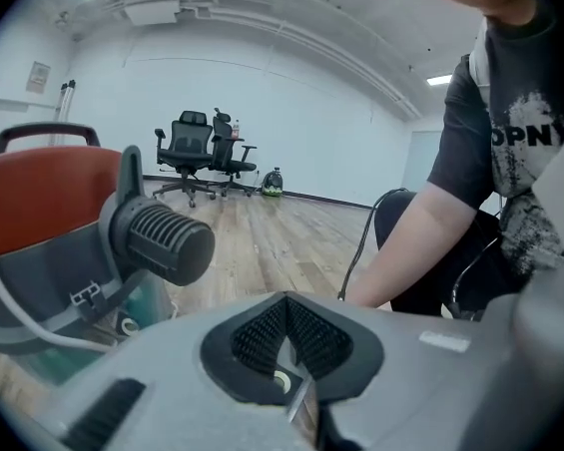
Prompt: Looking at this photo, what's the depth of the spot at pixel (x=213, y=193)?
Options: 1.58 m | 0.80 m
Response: 1.58 m

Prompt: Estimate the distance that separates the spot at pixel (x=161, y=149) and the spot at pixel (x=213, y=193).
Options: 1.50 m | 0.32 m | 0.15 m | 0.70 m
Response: 0.70 m

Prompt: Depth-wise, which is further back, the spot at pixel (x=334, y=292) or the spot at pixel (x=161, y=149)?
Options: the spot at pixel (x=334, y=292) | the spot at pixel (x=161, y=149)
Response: the spot at pixel (x=161, y=149)

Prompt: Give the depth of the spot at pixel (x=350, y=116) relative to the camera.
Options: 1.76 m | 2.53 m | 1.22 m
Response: 2.53 m

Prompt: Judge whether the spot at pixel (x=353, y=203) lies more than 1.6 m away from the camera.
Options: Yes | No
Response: Yes

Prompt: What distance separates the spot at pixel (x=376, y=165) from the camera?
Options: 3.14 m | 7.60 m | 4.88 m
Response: 3.14 m

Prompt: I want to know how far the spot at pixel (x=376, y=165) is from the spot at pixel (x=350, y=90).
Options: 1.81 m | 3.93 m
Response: 1.81 m

